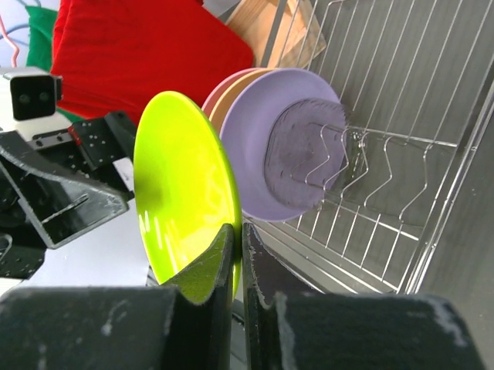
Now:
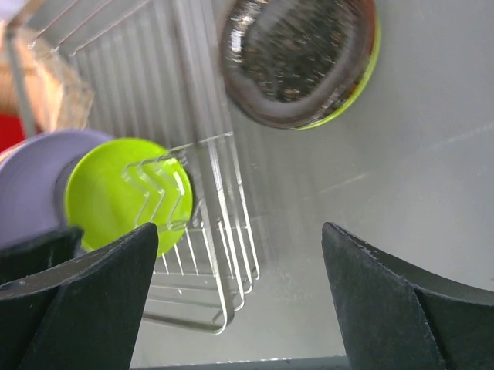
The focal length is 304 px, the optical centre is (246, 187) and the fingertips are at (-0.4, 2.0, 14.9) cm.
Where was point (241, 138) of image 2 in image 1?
[479, 159]
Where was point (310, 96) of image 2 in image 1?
out of view
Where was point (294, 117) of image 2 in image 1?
out of view
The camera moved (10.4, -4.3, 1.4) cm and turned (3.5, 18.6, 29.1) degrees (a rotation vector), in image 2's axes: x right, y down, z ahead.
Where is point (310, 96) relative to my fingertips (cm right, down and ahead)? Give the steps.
Same point in image 1: out of view, so can't triangulate
Estimated depth ≈ 28.5 cm
Right of the camera = (x - centre x) · depth / focal length = (310 - 246) · 28.5 / 304 = 6.0 cm
Down from the camera = (y - centre y) · depth / focal length = (96 - 187) · 28.5 / 304 = -8.5 cm
Offset = (right, down, depth) - fingertips = (6.0, -8.5, 28.5) - (-0.4, 2.0, 14.9) = (6.4, -10.5, 13.6) cm
Between the fingers? no
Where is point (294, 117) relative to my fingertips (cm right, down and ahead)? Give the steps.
Same point in image 1: out of view, so can't triangulate
Estimated depth ≈ 29.3 cm
Right of the camera = (x - centre x) · depth / focal length = (294 - 246) · 29.3 / 304 = 4.6 cm
Down from the camera = (y - centre y) · depth / focal length = (117 - 187) · 29.3 / 304 = -6.7 cm
Offset = (right, down, depth) - fingertips = (4.6, -6.7, 29.3) - (-0.4, 2.0, 14.9) = (5.0, -8.7, 14.4) cm
Between the fingers? no
